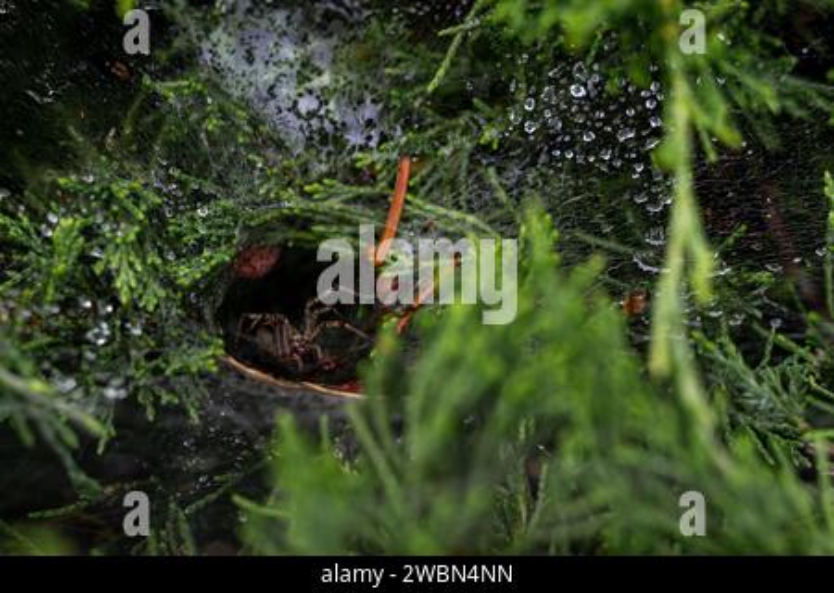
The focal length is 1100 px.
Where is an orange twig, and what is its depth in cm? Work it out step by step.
Position in the image: (393, 210)
Edges: (379, 265), (408, 158)
Apparent size = sqrt((408 - 379)^2 + (265 - 158)^2) = 111 px
Real size: about 2.4 cm
Depth = focal length * real size / apparent size = 1100 * 2.4 / 111 = 23.8 cm
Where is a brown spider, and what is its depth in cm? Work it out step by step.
Position in the image: (293, 338)
Edges: (238, 334), (369, 343)
Apparent size = sqrt((369 - 238)^2 + (343 - 334)^2) = 131 px
Real size: about 3.1 cm
Depth = focal length * real size / apparent size = 1100 * 3.1 / 131 = 26.0 cm
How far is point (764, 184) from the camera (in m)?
0.237
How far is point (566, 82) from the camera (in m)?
0.240
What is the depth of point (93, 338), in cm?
22.2
